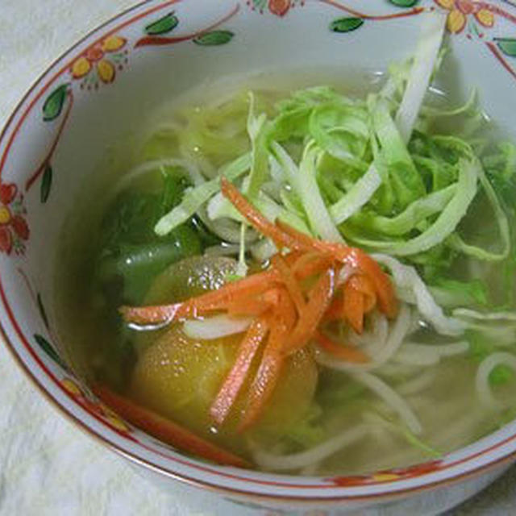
[request] How far into the scene is the green vegetable piece at (147, 261), counting from the camera (millimetres)? Just the number.
[reply] 387
[request] Q: distance between point (145, 73) and the white noodle at (310, 452) (millimetres)? Just the number.
[reply] 129
[request] Say which is nearer to the lens: the white noodle at (310, 452) or the shredded white vegetable at (420, 72).
[reply] white noodle
[request] How far back from the lens is the julienned carrot at (313, 243) (millimetres)? Just the number.
[reply] 367
[request] Q: distance between the julienned carrot at (313, 243) and the shredded white vegetable at (420, 72) (millimetres)? Just the number.
[reply] 75
[request] Less than 830 millimeters between the lens and point (145, 73)? (Y/N)
[reply] Y
[request] i need the depth for point (335, 378)
In millimetres, please. Just the number.
[reply] 370
